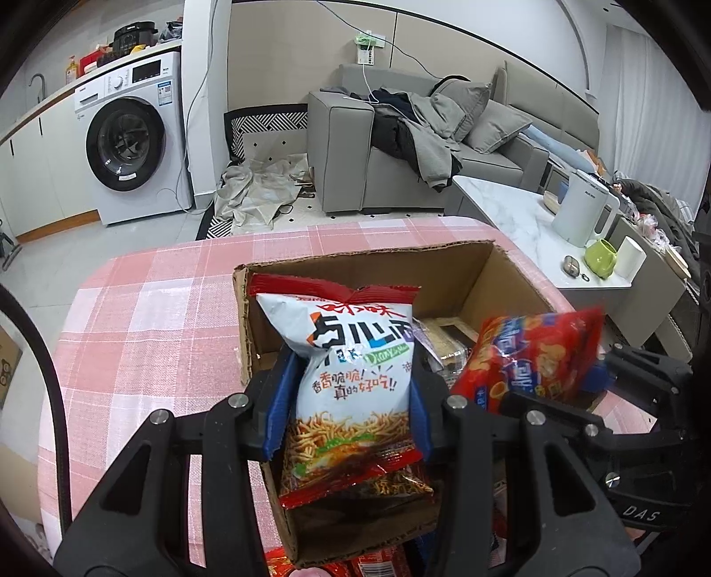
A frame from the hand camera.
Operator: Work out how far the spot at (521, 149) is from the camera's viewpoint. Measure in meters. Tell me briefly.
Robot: In camera coordinates, the spot at (521, 149) has a depth of 1.544 meters.
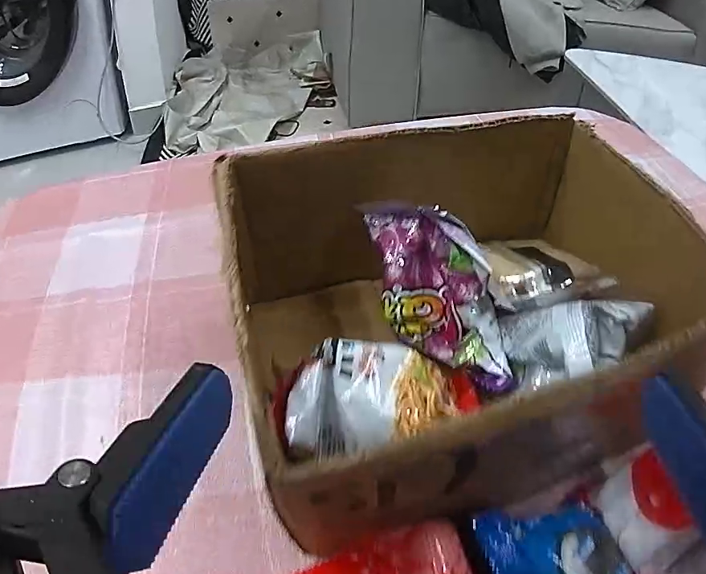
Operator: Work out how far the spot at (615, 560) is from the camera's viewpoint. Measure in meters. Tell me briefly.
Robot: In camera coordinates, the spot at (615, 560) has a depth of 0.166 meters.
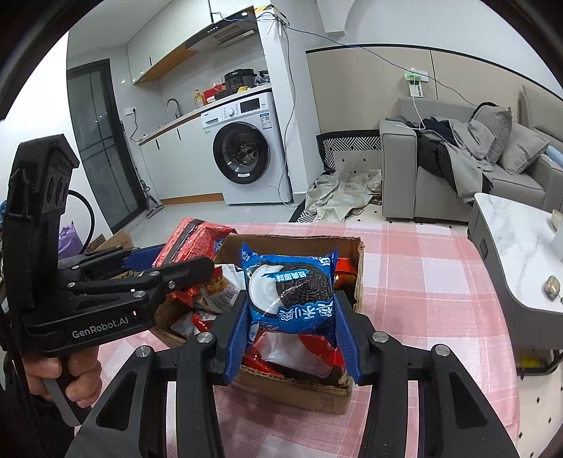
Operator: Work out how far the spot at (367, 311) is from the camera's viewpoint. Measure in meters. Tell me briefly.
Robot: In camera coordinates, the spot at (367, 311) has a depth of 0.277 meters.
